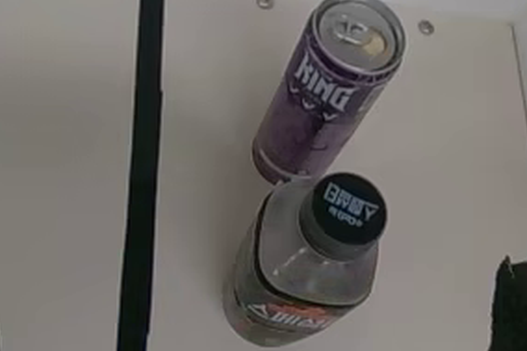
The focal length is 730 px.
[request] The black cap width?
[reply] 4 centimeters
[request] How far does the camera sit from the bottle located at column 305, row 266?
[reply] 36 centimeters
